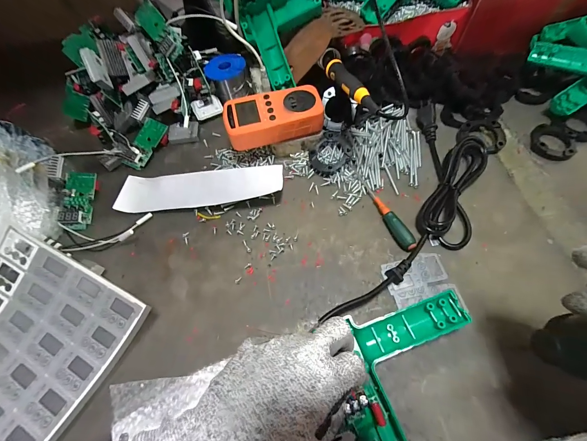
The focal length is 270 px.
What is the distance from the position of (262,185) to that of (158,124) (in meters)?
0.195

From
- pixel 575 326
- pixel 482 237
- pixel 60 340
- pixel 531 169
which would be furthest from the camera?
pixel 531 169

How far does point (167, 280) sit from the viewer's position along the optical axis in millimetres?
312

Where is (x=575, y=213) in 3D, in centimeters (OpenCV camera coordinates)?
(34.1, -0.8, 32.1)

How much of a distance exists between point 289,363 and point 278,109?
0.289 m

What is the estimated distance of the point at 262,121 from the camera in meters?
0.332

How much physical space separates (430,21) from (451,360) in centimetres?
45.8

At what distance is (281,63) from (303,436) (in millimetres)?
429

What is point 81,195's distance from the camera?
1.168 ft

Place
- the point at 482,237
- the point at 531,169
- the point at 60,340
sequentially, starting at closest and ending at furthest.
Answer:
the point at 60,340 < the point at 482,237 < the point at 531,169

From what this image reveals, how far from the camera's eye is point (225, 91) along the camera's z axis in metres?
0.422

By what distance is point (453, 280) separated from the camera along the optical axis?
294mm

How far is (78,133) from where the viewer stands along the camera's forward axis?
43.9 cm

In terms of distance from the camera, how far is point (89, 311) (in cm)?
27.4

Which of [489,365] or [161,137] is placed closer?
[489,365]

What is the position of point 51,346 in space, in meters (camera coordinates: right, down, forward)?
(-0.242, 0.126, 0.265)

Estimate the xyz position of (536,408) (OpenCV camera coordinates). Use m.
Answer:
(0.217, 0.168, 0.238)

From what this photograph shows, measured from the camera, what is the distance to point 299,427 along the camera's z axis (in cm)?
15.1

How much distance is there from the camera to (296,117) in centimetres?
33.6

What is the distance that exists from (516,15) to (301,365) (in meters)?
0.598

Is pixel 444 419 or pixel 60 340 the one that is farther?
pixel 60 340

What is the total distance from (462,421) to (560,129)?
1.352 ft
